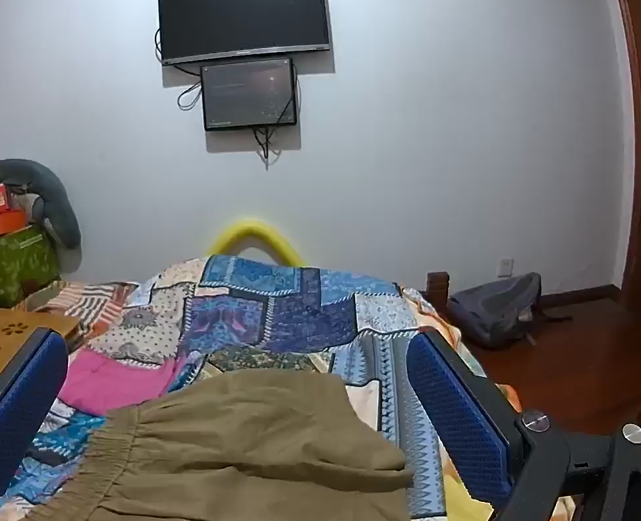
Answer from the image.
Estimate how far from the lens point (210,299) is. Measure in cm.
93.2 cm
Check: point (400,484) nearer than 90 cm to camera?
Yes
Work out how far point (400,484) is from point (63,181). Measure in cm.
191.9 cm
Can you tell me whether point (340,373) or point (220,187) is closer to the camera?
Point (340,373)
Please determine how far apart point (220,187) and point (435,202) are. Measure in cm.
97.4 cm
